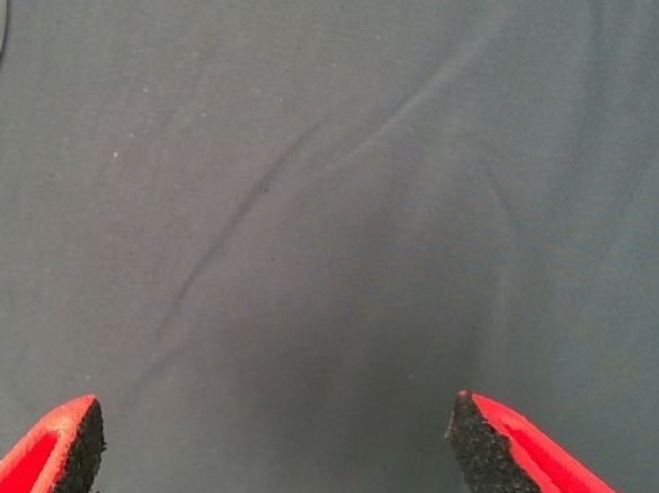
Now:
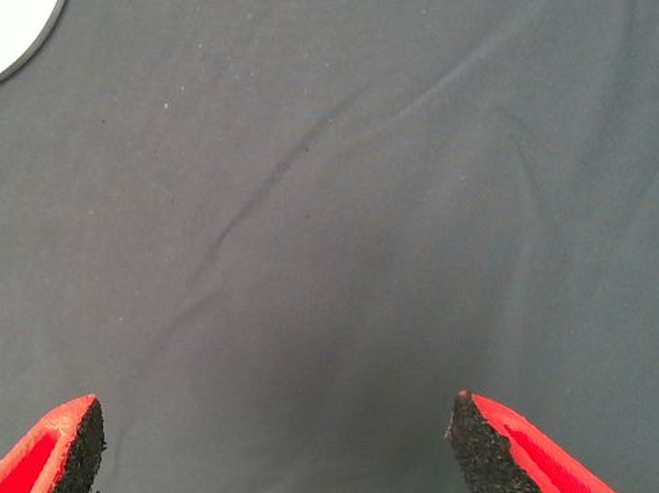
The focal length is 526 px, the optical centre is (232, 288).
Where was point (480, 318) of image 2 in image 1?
[462, 352]
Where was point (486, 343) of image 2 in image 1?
[470, 376]
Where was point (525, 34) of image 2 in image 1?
[487, 53]
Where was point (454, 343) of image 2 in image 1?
[437, 378]
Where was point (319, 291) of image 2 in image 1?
[291, 335]
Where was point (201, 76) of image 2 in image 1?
[150, 121]
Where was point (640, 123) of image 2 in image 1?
[616, 138]
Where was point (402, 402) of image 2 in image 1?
[387, 443]
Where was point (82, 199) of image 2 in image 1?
[36, 257]
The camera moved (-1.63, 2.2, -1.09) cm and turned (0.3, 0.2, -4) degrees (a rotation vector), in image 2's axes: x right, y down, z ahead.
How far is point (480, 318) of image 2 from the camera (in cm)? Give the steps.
In image 1: (462, 352)
Lens distortion: small
Without the rotation = (462, 352) rotated by (-0.3, -0.2, 4) degrees = (455, 371)
Parallax in y = 371 - 318 = 53 px
Pixels from centre = 371 - 288 = 83 px
Depth = (focal length * move down - pixels from centre * move ahead) / parallax = (526 * 2.2 - 83 * (-1.09)) / 53 = (1157.2 - (-90.47)) / 53 = 1247.67 / 53 = 23.5 cm
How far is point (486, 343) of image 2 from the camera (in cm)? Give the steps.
In image 1: (470, 376)
Lens distortion: small
Without the rotation = (470, 376) rotated by (-0.3, -0.2, 4) degrees = (461, 395)
Parallax in y = 395 - 343 = 52 px
Pixels from centre = 395 - 288 = 107 px
Depth = (focal length * move down - pixels from centre * move ahead) / parallax = (526 * 2.2 - 107 * (-1.09)) / 52 = (1157.2 - (-116.63)) / 52 = 1273.83 / 52 = 24.5 cm
